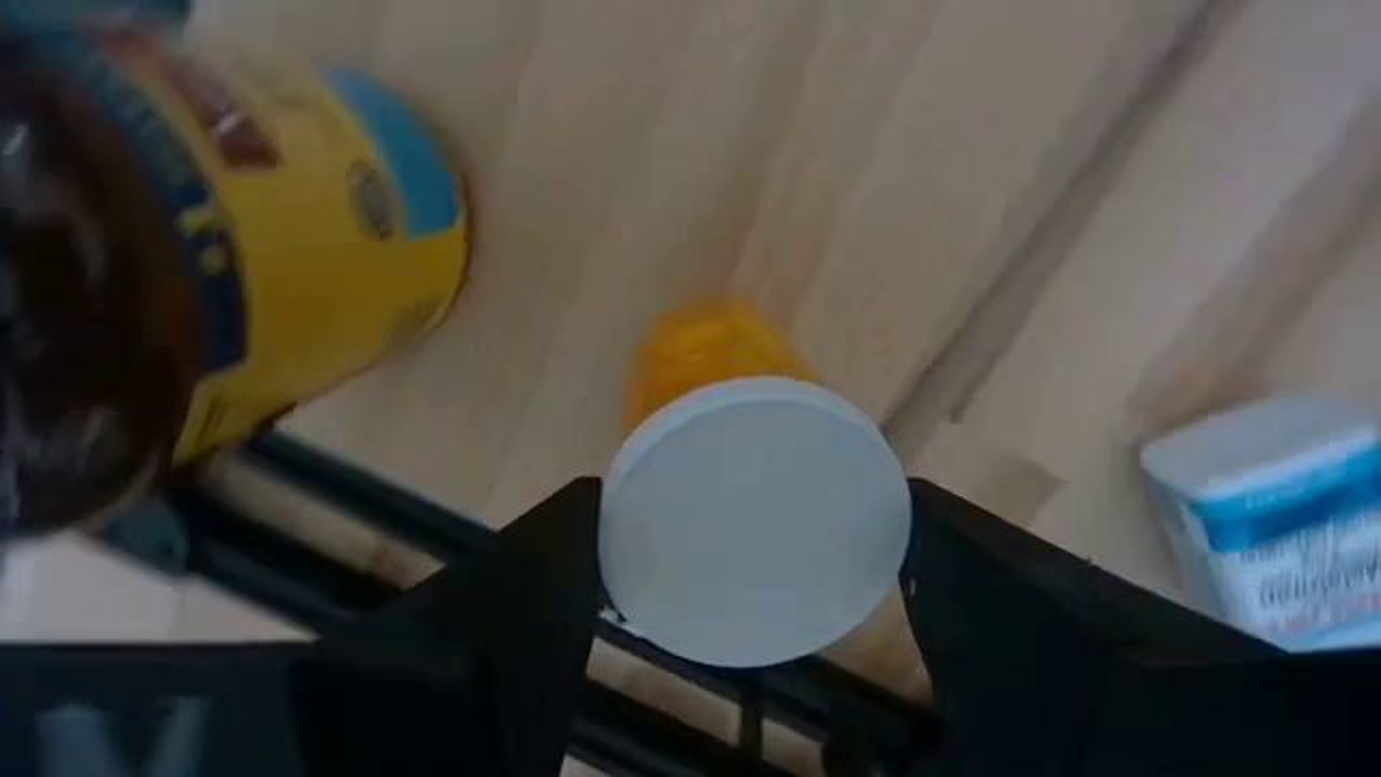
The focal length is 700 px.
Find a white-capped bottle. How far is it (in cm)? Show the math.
Position in the image: (754, 519)
Edges: (616, 455), (908, 531)
Span in pixels = sqrt((908 - 616)^2 + (531 - 455)^2) = 302 px
True span ≈ 4.2 cm
Depth = focal length * true span / span in pixels = 700 * 4.2 / 302 = 9.7 cm
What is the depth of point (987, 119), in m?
0.157
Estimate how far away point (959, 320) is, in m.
0.216
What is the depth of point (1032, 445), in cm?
22.7
